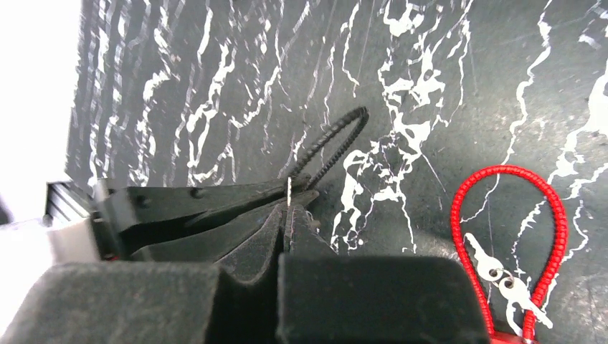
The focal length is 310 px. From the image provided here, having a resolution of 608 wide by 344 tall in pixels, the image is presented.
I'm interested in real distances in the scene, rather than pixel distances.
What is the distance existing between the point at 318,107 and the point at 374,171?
76 millimetres

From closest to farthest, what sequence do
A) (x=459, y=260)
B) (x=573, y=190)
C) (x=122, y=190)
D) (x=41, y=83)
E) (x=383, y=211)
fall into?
1. (x=122, y=190)
2. (x=573, y=190)
3. (x=459, y=260)
4. (x=383, y=211)
5. (x=41, y=83)

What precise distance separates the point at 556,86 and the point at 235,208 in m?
0.206

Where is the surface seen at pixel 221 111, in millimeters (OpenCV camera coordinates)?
(-92, -70, 342)

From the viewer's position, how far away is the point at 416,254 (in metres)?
0.232

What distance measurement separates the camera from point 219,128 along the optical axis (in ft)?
1.132

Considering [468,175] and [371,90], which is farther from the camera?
[371,90]

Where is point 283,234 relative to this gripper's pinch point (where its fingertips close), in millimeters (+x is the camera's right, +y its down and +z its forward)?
(1, 2, -44)

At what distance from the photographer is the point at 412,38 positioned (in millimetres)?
228

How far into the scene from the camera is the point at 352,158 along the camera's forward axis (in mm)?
257

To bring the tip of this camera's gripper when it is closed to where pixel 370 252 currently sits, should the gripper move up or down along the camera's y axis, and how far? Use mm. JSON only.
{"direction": "down", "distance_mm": 45}

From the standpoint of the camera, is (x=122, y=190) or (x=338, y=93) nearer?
(x=122, y=190)

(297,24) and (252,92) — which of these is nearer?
(297,24)

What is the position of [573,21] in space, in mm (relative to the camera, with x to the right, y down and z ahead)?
(156, -89, 178)

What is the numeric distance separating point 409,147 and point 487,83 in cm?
6.5

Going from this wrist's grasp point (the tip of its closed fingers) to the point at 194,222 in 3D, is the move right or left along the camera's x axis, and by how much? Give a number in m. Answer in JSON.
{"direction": "left", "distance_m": 0.055}

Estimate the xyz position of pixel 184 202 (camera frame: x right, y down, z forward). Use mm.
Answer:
(-69, 16, 178)

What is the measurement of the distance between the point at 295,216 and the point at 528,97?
6.71 inches

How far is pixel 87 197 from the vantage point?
544 millimetres

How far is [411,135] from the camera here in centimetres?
23.0

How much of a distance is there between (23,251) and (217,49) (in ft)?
0.953

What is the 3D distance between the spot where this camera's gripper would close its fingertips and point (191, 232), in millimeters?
68

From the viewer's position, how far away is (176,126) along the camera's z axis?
1.273ft

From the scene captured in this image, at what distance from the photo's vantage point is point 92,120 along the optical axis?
520mm

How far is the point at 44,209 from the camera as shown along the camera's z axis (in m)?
0.628

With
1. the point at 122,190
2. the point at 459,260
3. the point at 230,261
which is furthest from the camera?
the point at 459,260

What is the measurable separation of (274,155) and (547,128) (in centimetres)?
21.2
